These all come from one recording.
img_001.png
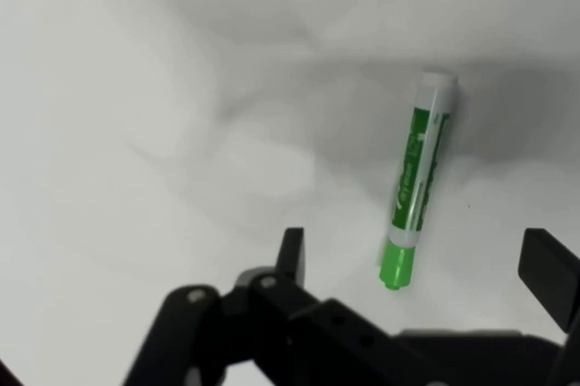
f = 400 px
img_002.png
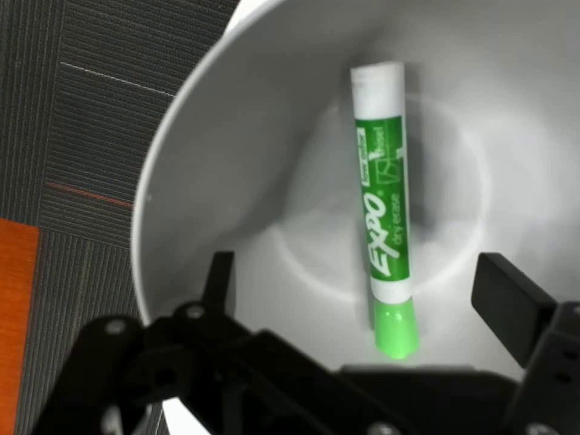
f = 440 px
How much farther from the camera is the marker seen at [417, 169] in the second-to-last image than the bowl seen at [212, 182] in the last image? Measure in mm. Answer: 59
